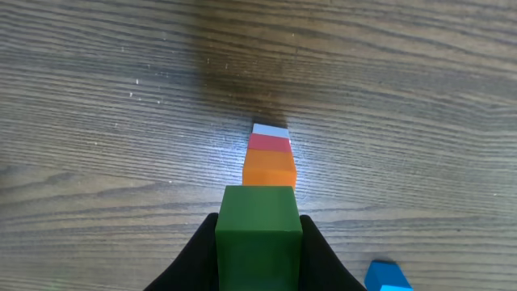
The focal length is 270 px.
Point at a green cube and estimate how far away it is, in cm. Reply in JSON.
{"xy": [259, 234], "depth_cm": 7.7}
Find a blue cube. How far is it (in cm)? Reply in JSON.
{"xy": [384, 279], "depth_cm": 21.9}
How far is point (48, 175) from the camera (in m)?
0.22
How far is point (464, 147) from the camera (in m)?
0.20
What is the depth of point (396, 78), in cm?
18.3
